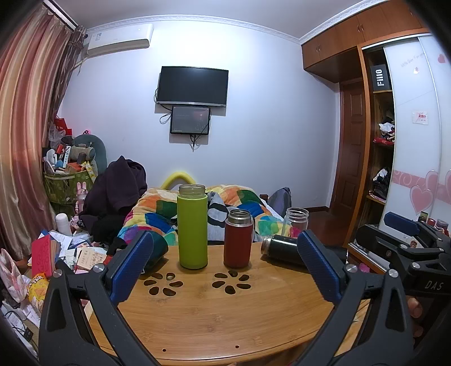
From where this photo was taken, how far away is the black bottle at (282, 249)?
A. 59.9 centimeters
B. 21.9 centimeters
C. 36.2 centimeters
C.
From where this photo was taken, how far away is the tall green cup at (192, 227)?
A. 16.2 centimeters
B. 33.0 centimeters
B.
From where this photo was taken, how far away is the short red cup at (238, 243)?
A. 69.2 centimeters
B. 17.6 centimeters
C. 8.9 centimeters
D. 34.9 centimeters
D.
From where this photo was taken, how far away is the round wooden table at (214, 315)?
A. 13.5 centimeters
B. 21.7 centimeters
B.
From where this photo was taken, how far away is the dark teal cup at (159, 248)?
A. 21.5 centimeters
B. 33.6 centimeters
B.
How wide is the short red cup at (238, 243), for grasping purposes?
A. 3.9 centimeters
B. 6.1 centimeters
B.
